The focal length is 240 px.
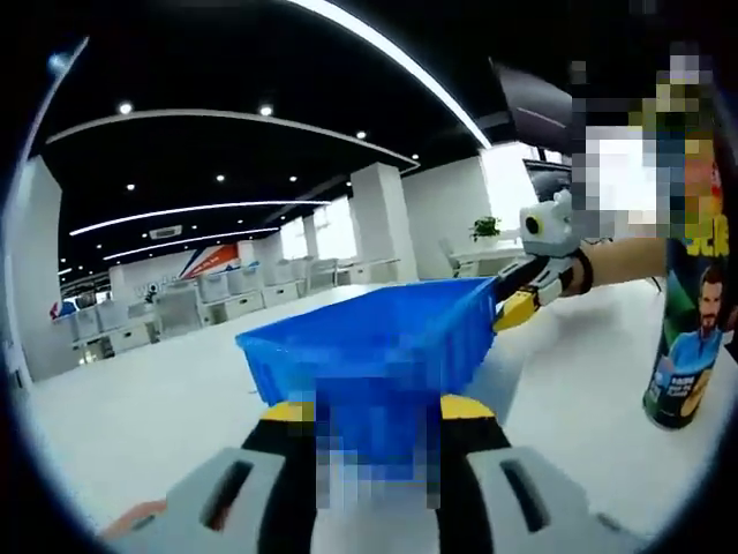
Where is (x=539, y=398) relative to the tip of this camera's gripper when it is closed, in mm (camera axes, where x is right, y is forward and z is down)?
(143, 32, 51)

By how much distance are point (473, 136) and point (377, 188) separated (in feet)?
7.051

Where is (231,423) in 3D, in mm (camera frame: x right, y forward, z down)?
(-152, 188, 148)

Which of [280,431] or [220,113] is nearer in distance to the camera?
[280,431]

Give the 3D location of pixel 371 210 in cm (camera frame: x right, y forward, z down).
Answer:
(-9.0, 450.0, -134.7)

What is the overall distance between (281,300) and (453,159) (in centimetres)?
427.4

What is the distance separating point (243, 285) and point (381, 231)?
9.470 ft

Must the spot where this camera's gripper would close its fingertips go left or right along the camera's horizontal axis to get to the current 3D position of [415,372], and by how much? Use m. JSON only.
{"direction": "right", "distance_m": 0.019}

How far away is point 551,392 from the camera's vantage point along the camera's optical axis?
156 millimetres

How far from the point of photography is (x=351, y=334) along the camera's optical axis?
26.4 cm

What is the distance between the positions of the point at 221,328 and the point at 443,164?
511.0 centimetres

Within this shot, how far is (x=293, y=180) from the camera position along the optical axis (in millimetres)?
4650

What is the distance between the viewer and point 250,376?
0.300 meters

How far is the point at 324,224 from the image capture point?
5.977m

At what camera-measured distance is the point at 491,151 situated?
394.5cm

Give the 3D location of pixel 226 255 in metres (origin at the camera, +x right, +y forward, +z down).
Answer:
(-4.444, 6.170, -0.756)

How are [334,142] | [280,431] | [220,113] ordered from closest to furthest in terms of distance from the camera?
[280,431] → [220,113] → [334,142]

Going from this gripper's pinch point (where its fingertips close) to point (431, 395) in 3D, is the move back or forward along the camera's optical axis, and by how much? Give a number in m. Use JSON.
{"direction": "back", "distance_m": 0.024}

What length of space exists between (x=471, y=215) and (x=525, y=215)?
4.699 metres

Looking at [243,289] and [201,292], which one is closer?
[201,292]

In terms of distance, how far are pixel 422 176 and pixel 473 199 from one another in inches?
50.09

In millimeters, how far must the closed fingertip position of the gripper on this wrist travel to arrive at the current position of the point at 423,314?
184

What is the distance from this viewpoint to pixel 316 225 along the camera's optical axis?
609.8cm

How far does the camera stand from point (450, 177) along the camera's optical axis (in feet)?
14.974

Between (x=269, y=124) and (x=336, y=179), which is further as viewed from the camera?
(x=336, y=179)

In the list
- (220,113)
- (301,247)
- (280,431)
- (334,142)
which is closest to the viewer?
(280,431)

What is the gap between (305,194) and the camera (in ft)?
18.289
